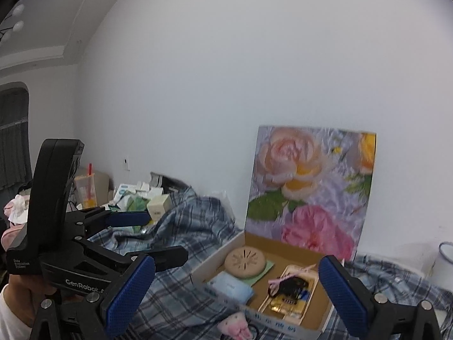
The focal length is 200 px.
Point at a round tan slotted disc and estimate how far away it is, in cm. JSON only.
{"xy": [245, 261], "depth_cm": 37.1}
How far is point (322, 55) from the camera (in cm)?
33.9
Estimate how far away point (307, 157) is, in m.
0.41
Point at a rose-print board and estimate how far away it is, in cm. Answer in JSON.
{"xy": [312, 175], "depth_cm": 40.9}
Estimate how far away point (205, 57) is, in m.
0.53
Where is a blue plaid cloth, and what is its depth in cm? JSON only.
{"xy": [175, 321], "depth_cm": 24.9}
